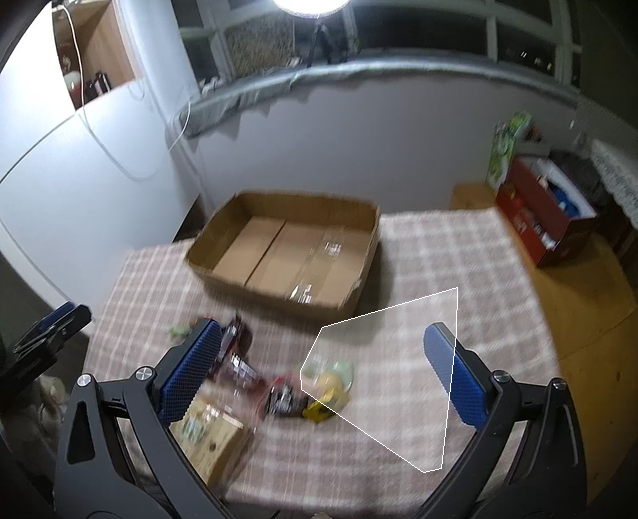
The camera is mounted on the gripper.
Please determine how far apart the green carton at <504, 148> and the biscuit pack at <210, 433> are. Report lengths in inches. 39.0 inches
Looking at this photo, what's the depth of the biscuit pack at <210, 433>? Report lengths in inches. 7.6 inches
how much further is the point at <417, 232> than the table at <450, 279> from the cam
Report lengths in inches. 2.6 inches
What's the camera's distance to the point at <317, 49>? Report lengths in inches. 36.4 inches
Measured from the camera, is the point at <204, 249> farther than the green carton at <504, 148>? no
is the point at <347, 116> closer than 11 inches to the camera no
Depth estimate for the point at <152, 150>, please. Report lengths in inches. 23.4 inches
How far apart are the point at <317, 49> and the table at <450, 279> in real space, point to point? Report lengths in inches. 49.1 inches
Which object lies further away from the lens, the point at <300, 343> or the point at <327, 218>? the point at <327, 218>
